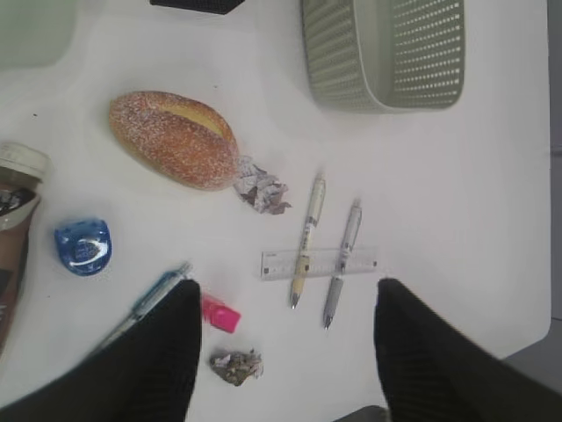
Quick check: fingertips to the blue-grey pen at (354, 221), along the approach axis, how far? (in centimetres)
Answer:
34.2 centimetres.
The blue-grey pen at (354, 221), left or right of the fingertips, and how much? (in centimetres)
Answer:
7.7 centimetres right.
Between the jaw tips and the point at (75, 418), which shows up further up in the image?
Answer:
The jaw tips.
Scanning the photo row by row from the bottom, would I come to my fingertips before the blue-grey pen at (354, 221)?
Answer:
Yes.
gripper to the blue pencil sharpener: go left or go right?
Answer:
Left.
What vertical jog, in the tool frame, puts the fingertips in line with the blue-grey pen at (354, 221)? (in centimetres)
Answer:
12.8 centimetres down.
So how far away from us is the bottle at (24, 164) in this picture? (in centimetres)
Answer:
28.2 centimetres.
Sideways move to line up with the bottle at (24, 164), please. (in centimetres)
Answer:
17.0 centimetres left.
